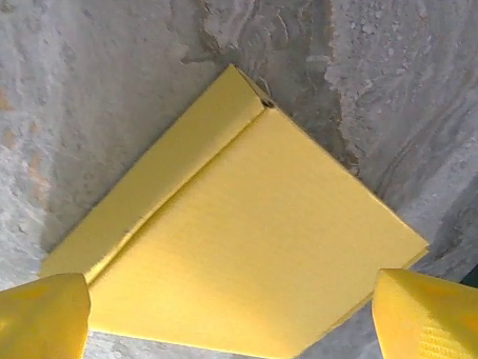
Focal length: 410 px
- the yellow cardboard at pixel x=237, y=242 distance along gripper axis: 3.3 inches.
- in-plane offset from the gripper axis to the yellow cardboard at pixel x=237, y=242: Right 0.2 inches, down 2.1 inches.
